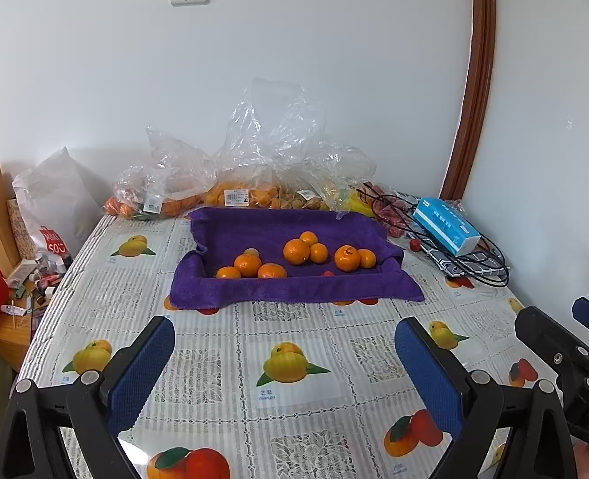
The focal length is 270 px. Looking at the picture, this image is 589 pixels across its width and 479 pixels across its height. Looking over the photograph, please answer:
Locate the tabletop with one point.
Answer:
[290, 378]

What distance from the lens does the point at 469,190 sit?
721mm

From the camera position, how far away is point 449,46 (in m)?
0.542

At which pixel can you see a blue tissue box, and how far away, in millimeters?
[446, 226], 539 millimeters

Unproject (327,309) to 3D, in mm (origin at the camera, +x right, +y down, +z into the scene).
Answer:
(48, 103, 388)

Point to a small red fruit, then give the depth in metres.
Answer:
[326, 273], 0.414 metres

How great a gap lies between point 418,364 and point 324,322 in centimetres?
28.7

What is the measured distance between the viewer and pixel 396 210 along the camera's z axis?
1.970 feet

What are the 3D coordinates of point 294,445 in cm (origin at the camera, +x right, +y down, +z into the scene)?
(0.2, 20.6, 21.6)

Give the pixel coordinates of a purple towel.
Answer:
(290, 240)

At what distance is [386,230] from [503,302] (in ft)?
1.021

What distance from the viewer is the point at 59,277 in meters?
0.502

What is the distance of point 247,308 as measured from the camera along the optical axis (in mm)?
369

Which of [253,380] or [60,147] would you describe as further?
[60,147]

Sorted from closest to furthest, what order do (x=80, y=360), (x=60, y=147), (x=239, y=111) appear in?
(x=80, y=360) → (x=239, y=111) → (x=60, y=147)

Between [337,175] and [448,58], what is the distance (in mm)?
574

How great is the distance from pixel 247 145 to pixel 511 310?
597mm

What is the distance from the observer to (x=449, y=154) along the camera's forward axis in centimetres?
74.2

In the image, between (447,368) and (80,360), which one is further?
(80,360)

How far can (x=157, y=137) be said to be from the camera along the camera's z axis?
43.0 cm

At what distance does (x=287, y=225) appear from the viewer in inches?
21.67
